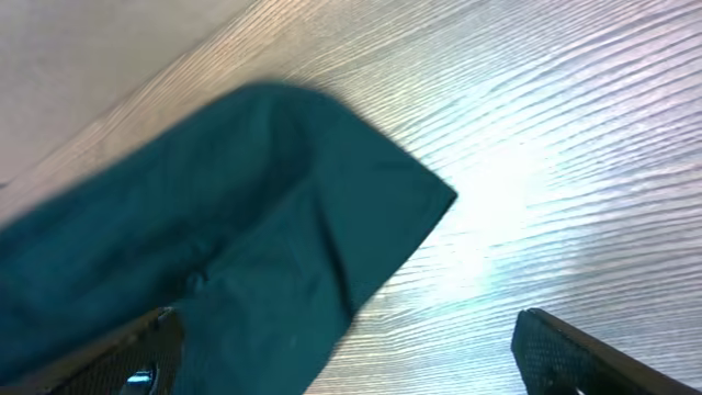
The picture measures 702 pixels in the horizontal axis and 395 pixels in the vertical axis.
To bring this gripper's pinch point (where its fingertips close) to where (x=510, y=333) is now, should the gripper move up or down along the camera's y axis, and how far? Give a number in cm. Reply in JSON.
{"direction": "down", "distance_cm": 9.2}

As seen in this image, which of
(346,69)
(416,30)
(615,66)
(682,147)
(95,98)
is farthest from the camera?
(95,98)

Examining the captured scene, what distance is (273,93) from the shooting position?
471 millimetres

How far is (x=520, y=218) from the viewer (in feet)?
1.080

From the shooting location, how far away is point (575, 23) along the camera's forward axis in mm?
318

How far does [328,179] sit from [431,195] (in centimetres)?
12.5

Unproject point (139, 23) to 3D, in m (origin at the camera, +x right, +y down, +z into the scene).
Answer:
(-0.290, -0.241, 0.492)

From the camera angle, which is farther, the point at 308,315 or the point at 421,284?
the point at 308,315

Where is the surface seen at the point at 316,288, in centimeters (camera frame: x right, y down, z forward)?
(-3.7, 10.9, 42.3)

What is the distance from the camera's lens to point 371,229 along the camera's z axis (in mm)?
396

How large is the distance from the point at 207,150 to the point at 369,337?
13.09 inches

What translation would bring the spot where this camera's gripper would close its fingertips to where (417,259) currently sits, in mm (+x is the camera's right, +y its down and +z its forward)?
(73, 31, 277)

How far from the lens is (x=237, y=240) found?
1.567 ft

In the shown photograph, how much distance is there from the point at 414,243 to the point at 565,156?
0.162m

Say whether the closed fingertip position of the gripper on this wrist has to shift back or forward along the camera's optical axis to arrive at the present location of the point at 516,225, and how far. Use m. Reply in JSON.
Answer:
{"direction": "forward", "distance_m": 0.236}

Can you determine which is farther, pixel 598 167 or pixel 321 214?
pixel 321 214

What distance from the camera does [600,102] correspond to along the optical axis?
1.004 feet

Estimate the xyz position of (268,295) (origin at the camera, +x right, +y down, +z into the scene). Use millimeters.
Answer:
(-101, 126, 449)

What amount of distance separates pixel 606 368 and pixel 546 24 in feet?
1.168

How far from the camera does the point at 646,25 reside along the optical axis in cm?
29.5

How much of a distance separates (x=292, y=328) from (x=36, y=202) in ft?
2.287

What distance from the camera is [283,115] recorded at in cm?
46.1

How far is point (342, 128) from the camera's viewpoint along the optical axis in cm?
42.1

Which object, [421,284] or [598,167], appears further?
[421,284]

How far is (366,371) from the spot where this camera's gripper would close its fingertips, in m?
0.335

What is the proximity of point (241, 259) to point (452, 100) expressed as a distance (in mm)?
325

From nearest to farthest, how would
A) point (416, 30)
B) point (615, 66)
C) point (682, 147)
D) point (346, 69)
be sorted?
point (682, 147)
point (615, 66)
point (416, 30)
point (346, 69)
